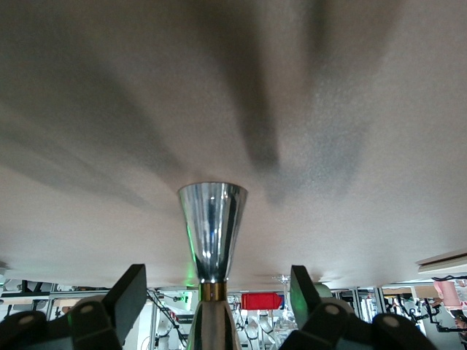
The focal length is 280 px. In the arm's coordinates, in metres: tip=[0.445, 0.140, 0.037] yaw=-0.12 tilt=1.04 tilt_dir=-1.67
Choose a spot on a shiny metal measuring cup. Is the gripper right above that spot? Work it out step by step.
Shiny metal measuring cup: at (212, 230)
Where the gripper would land: (216, 207)
Gap right in the image ≈ 0.000 m
Gap up in the image ≈ 0.027 m (measured parallel to the ground, though from here the point appears below the landing spot)
Image right, in the arm's axes = (cos(yaw), sin(yaw)) = (cos(-0.12), sin(-0.12)) = (0.993, -0.120)
Image up, in the arm's axes = (-sin(yaw), cos(yaw)) = (0.120, 0.993)
Move = gap right × image right + gap up × image up = 0.000 × (0.993, -0.120) + 0.027 × (0.120, 0.993) = (0.003, 0.027) m
Goal = tip + move = (0.445, 0.140) + (0.003, 0.027) = (0.448, 0.167) m
Length of the move = √(0.003² + 0.027²) = 0.027 m
Lined up (within 0.02 m)? 0.027 ≥ 0.02, so no
